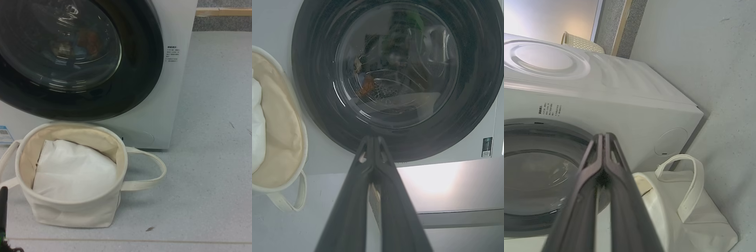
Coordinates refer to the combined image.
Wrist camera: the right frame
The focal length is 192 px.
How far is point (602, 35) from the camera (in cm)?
120.8
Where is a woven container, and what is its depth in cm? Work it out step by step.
Position in the image: (582, 43)
Edges: (562, 37), (601, 47)
Apparent span = sqrt((601 - 562)**2 + (47 - 37)**2) = 40 px
True span ~ 23.8 cm
Distance = focal length * true span / apparent span = 192 * 23.8 / 40 = 114.2 cm
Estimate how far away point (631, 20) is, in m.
0.99
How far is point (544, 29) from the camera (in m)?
1.22
